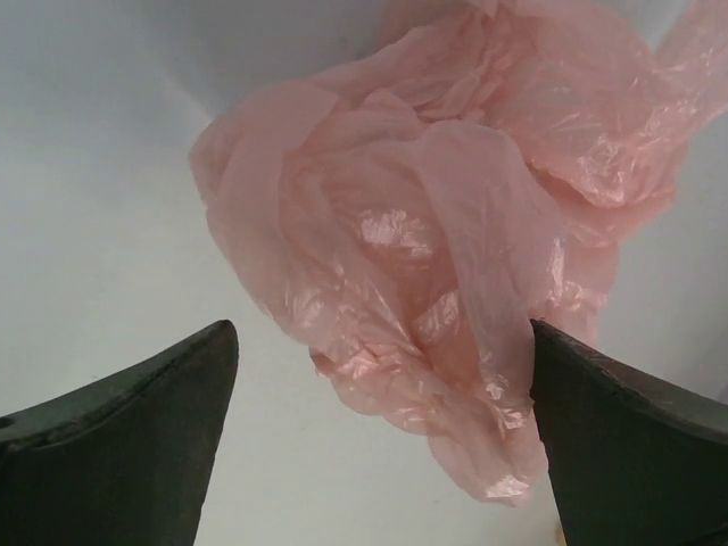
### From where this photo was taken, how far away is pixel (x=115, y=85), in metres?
~0.16 m.

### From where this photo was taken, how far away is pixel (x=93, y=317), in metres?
~0.19 m.

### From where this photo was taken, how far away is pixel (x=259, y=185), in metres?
~0.13 m.

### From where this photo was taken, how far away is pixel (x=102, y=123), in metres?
~0.16 m.

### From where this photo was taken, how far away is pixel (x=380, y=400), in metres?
~0.14 m.

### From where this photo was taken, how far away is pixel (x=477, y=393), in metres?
~0.13 m.

